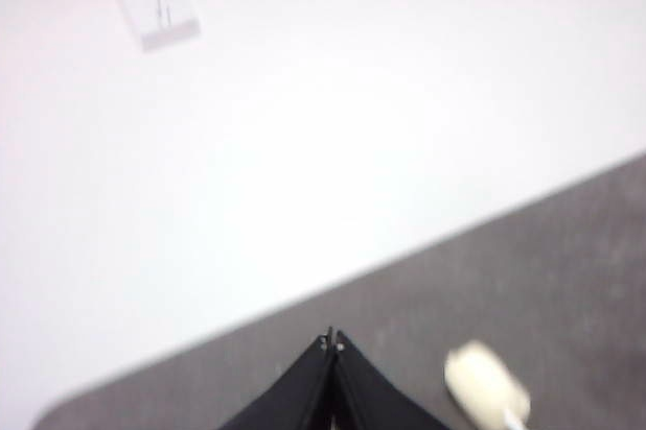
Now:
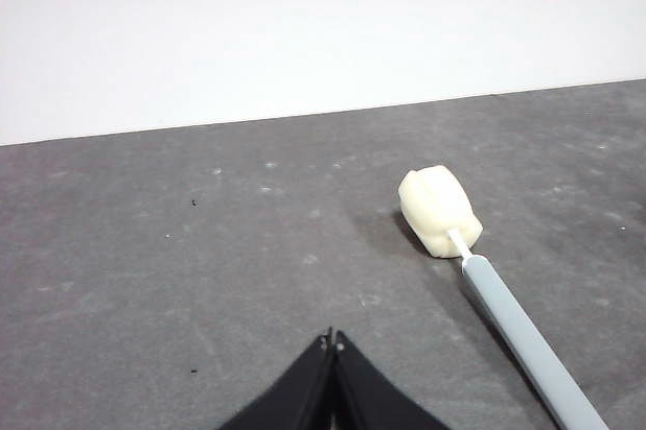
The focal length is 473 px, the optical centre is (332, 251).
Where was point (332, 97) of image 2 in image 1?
[358, 259]
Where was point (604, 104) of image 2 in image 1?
[606, 200]
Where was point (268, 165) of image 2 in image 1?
hidden
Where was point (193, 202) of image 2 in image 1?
hidden
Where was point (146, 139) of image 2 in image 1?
[210, 344]
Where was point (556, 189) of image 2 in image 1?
[586, 321]
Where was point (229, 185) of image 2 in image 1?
hidden
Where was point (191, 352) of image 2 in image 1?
out of view
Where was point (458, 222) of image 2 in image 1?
[506, 404]
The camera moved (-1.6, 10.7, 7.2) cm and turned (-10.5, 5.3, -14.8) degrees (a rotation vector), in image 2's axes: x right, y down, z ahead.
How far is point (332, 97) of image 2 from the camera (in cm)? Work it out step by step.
Same point in image 1: (358, 259)
Lens distortion: small
Without the rotation = (358, 259) rotated by (10.5, -5.3, 14.8) degrees = (323, 173)
Shift in y = 173 - 97 = 76 px
Pixels from centre = 173 - 251 = -78 px
Depth = (focal length * move down - pixels from centre * move ahead) / shift = (473 * 10.7 - (-78) * 7.2) / 76 = (5061.1 - (-561.6)) / 76 = 5622.7 / 76 = 74.0 cm
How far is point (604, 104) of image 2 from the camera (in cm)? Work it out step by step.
Same point in image 1: (606, 200)
Lens distortion: small
Without the rotation = (606, 200) rotated by (10.5, -5.3, 14.8) degrees = (571, 181)
Shift in y = 181 - 104 = 77 px
Pixels from centre = 181 - 251 = -70 px
Depth = (focal length * move down - pixels from centre * move ahead) / shift = (473 * 10.7 - (-70) * 7.2) / 77 = (5061.1 - (-504)) / 77 = 5565.1 / 77 = 72.3 cm
